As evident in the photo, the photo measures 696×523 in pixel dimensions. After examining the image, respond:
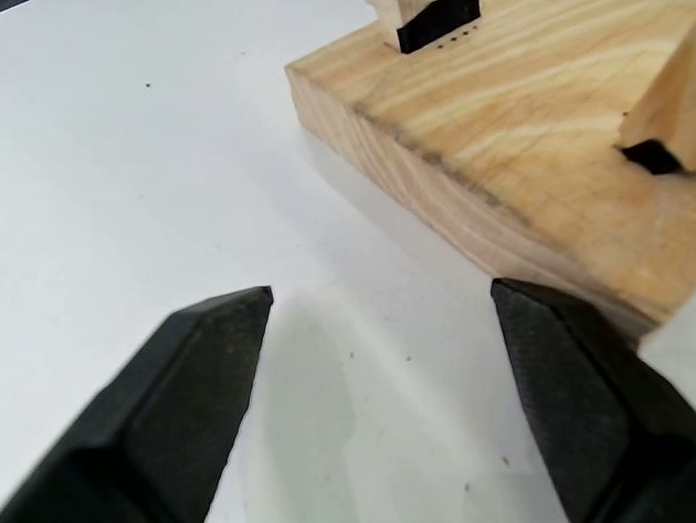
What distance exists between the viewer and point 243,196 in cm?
14.4

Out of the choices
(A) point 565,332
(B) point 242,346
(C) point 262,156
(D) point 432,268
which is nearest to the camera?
(A) point 565,332

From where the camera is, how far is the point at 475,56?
12.6 cm

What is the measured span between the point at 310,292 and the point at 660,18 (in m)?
0.162

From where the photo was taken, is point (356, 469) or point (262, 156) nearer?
point (356, 469)

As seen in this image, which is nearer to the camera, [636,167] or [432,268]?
[636,167]

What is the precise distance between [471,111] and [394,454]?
0.104 m

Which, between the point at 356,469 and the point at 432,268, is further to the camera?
the point at 432,268

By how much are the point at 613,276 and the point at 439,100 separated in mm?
78

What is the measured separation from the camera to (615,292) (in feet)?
0.219

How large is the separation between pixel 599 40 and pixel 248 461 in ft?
0.575

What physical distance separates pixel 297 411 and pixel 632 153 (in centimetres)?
11.0

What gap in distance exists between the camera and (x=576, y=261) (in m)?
0.072

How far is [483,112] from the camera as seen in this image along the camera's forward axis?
0.106 m

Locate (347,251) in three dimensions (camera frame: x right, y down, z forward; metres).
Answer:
(0.000, -0.004, 0.120)

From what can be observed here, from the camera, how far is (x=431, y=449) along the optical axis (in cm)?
8.1

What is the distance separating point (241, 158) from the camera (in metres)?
0.158

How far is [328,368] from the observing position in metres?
0.097

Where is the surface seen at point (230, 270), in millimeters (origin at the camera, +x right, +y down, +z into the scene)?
(-42, 3, 123)

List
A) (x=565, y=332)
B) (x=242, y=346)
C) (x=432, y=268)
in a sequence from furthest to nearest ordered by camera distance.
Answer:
(x=432, y=268)
(x=242, y=346)
(x=565, y=332)

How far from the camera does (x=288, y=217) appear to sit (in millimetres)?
134

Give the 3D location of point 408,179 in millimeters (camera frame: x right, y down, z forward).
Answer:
(21, -28, 114)

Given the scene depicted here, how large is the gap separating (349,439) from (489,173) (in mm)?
81
